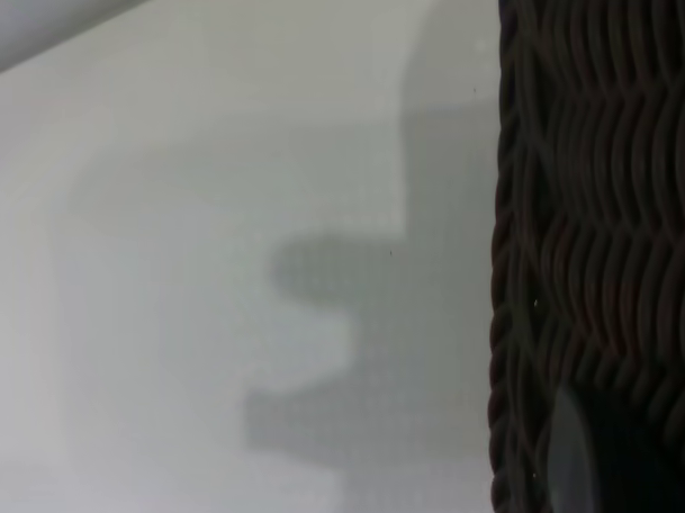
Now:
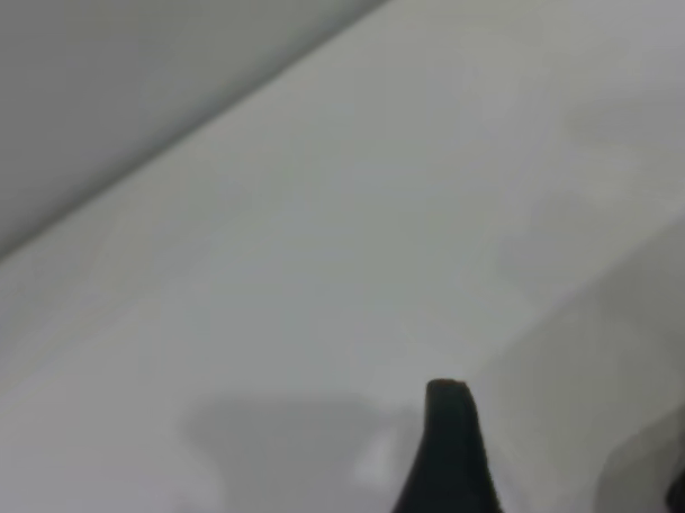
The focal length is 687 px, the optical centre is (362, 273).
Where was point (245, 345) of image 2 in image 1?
[233, 226]
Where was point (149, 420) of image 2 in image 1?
[109, 289]
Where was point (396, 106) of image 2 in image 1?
out of view
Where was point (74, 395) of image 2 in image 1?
[32, 243]
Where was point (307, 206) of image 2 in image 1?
[341, 66]
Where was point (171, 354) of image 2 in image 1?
[147, 219]
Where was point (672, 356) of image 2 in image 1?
out of view
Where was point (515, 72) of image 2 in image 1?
out of view
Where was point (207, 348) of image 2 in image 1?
[189, 220]
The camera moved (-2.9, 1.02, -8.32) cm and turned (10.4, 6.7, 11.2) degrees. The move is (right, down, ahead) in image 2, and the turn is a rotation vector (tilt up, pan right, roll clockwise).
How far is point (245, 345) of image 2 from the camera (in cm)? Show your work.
Match in image 1: (233, 226)
Lens distortion: small
With the camera's turn undone = (233, 226) rotated by (-10.4, -6.7, -11.2) degrees = (152, 386)
Parallax in x = 152 - 245 = -93 px
Pixels from centre = 152 - 362 = -210 px
Depth = (focal length · move right - pixels from centre · move ahead) / parallax = (687 · (-2.9) - (-210) · (-8.32)) / (-93) = (-1992.3 - 1747.2) / (-93) = -3739.5 / (-93) = 40.2 cm
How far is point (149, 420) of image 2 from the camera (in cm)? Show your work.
Match in image 1: (109, 289)
Lens distortion: small
With the camera's turn undone = (109, 289) rotated by (-10.4, -6.7, -11.2) degrees = (26, 481)
Parallax in x = 26 - 149 = -123 px
Pixels from centre = 26 - 362 = -336 px
Depth = (focal length · move right - pixels from centre · move ahead) / parallax = (687 · (-2.9) - (-336) · (-8.32)) / (-123) = (-1992.3 - 2795.52) / (-123) = -4787.82 / (-123) = 38.9 cm
